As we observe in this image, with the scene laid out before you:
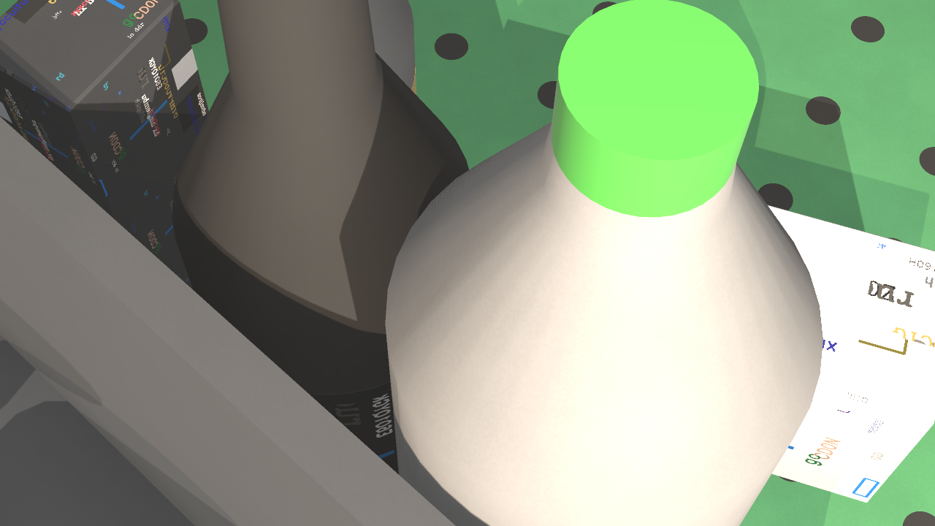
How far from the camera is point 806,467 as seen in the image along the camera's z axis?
18.90 inches

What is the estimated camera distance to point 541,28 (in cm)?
59.7

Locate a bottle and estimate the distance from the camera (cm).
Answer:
(607, 299), 21.7 cm

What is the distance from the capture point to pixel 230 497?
36.2 centimetres

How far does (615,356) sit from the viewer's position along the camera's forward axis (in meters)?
0.223

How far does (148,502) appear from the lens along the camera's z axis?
19.02 inches

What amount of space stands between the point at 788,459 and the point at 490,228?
0.926 ft

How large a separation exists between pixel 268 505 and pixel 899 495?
0.885 ft

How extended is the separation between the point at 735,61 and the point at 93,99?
0.643 ft

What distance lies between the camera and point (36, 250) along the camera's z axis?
315 millimetres

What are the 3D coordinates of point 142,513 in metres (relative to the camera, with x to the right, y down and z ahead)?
(-0.118, 0.091, 0.481)

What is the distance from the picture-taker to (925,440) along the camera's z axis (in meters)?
0.502

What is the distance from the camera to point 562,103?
196 mm

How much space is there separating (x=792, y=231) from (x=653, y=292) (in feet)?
0.829

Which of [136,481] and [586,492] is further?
[136,481]

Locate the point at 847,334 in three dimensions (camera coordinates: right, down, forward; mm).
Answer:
(126, 24, 436)

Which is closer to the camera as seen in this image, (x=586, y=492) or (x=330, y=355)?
(x=586, y=492)

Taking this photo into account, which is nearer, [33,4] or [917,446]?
[33,4]
